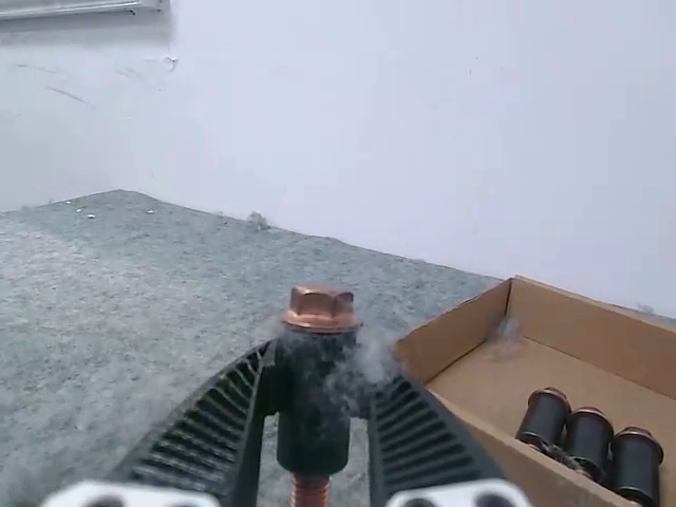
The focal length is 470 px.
Give me the range from the camera to the surface at (x=181, y=208). Measure in centimeters. Spell it out. sixty-two centimetres
Which has the larger distance to the camera, the surface at (x=628, y=274) or the surface at (x=310, y=237)? the surface at (x=310, y=237)
Estimate depth: the surface at (x=454, y=154). Measure in centimeters. Spell it out. forty-four centimetres
Let me know the depth of the surface at (x=512, y=317). Measure in centimeters. Spell it out. thirty-three centimetres
In the actual world, the surface at (x=332, y=311) is how far from the surface at (x=454, y=154), in centimeters? Spell it out. thirty-six centimetres
